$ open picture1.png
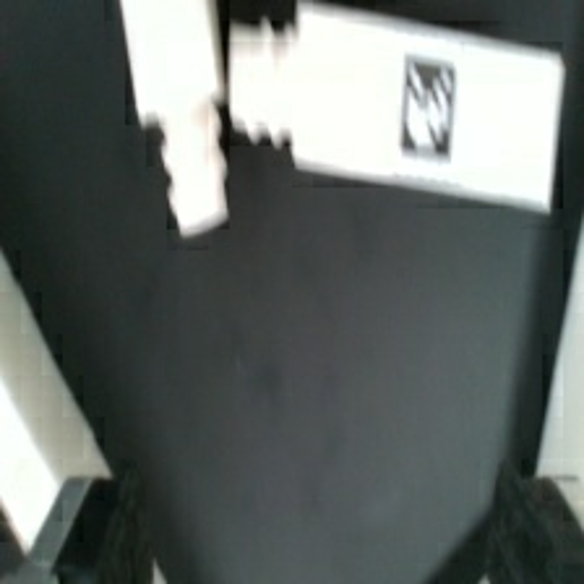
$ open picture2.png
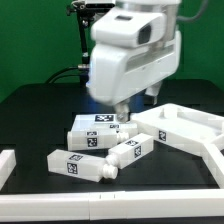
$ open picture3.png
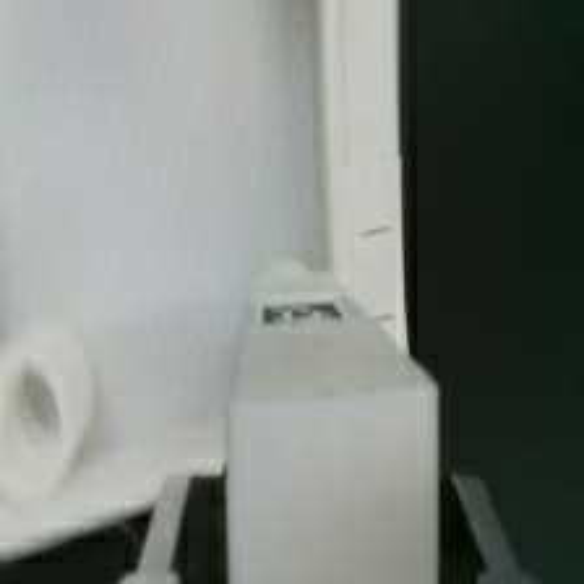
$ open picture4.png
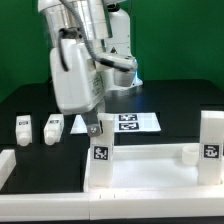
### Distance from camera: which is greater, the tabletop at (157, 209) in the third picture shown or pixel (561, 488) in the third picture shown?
Pixel (561, 488) in the third picture shown

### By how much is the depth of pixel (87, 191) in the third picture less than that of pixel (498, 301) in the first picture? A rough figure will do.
1 inch

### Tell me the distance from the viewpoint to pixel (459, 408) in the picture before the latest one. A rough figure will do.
8 inches

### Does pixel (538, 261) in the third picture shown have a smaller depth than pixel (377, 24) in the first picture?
No

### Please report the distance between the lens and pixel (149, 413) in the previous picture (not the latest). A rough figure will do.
7 inches

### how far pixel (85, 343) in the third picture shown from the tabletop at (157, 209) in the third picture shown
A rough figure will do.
2 inches

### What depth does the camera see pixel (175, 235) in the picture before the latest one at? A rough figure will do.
7 inches

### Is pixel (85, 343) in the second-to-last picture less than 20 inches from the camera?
Yes

